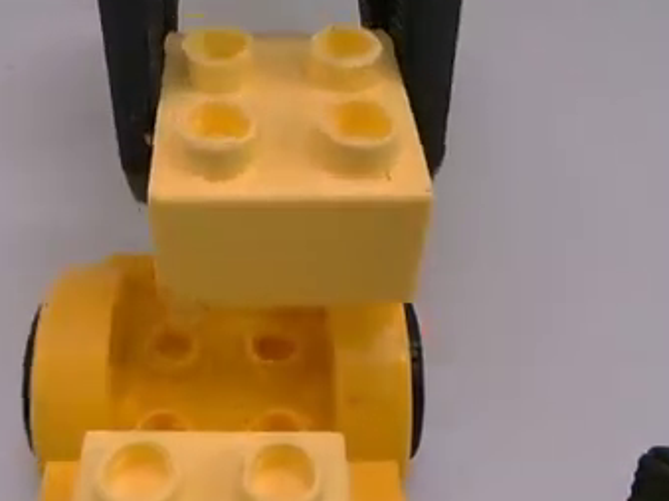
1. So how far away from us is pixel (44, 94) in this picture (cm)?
The distance between the lens and pixel (44, 94) is 20.3 cm.
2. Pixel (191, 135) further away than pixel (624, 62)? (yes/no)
no
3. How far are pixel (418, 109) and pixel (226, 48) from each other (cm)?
From pixel (418, 109) to pixel (226, 48) it is 2.8 cm.
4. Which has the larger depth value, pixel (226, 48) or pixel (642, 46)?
Depth comparison of pixel (226, 48) and pixel (642, 46): the farther is pixel (642, 46).
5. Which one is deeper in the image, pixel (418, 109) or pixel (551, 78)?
Measured from the camera, the farther of pixel (551, 78) and pixel (418, 109) is pixel (551, 78).
